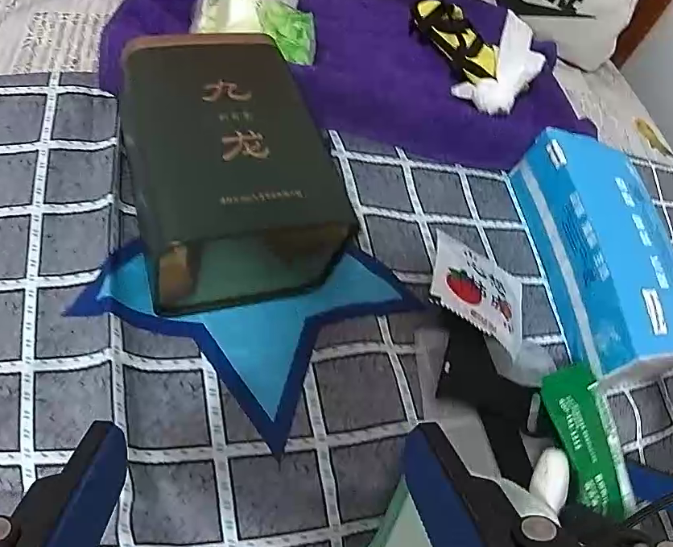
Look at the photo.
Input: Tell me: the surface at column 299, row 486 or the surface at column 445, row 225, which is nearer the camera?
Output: the surface at column 299, row 486
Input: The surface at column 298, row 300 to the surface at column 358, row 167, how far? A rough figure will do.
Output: 0.10 metres
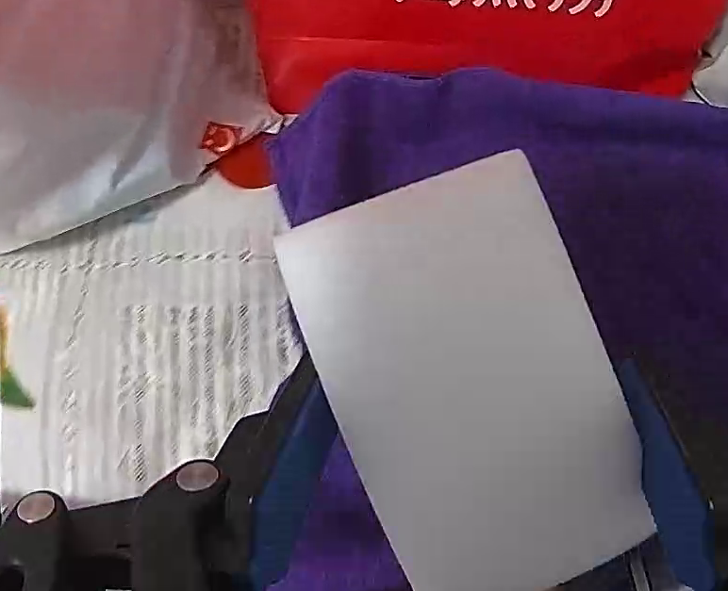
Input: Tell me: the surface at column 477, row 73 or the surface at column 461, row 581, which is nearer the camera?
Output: the surface at column 461, row 581
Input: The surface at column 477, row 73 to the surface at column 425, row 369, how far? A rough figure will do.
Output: 0.20 metres
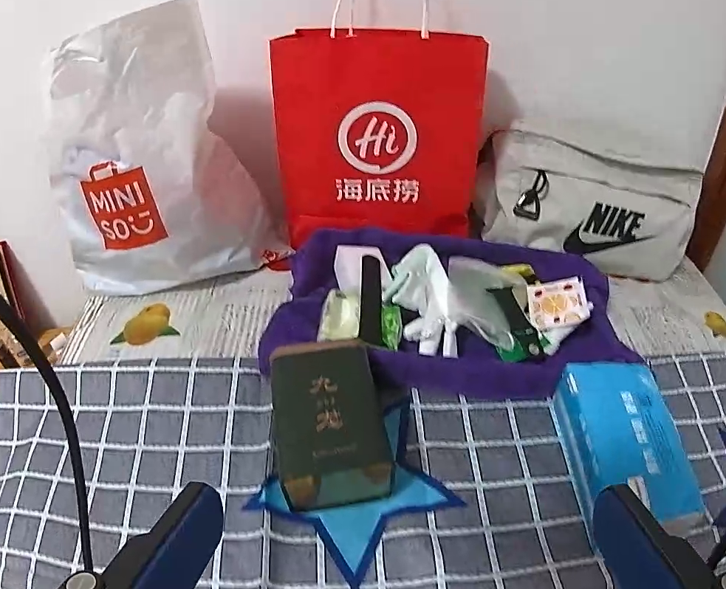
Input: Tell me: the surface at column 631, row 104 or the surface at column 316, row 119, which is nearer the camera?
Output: the surface at column 316, row 119
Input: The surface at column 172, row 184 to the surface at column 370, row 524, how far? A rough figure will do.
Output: 0.36 metres
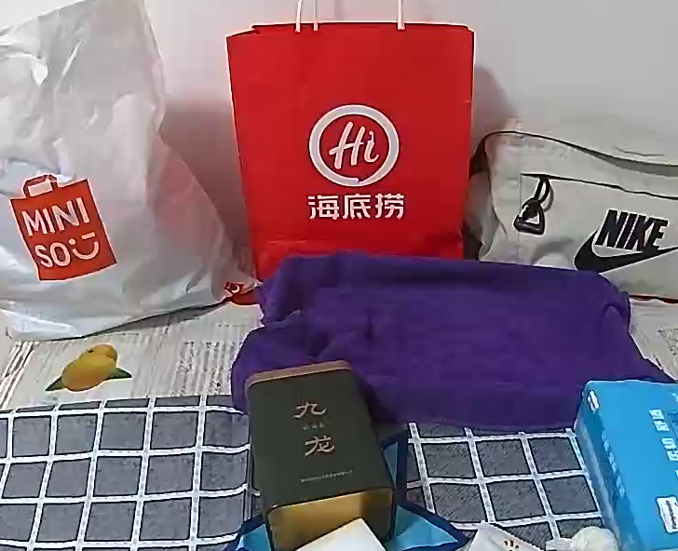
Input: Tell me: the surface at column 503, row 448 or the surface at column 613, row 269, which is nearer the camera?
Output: the surface at column 503, row 448
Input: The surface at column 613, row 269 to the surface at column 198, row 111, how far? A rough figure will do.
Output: 0.50 metres
